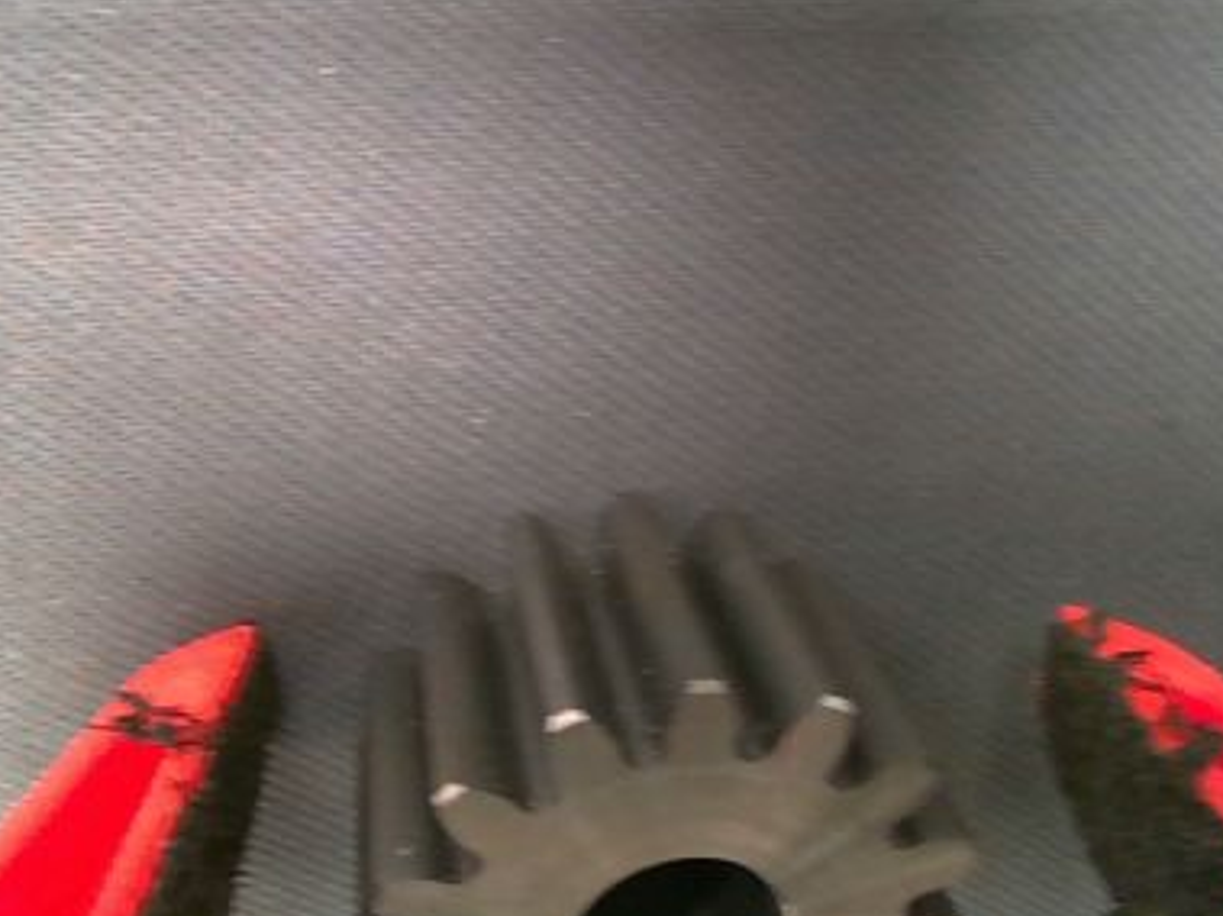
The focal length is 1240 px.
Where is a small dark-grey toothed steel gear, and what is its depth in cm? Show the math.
Location: (663, 849)
Edges: (363, 806), (947, 806)
Span in pixels = 947 - 363 = 584 px
Real span ≈ 3.9 cm
Depth = focal length × real span / span in pixels = 1240 × 3.9 / 584 = 8.3 cm
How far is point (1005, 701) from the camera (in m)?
0.107
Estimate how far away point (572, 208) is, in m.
0.090
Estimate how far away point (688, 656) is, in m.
0.079
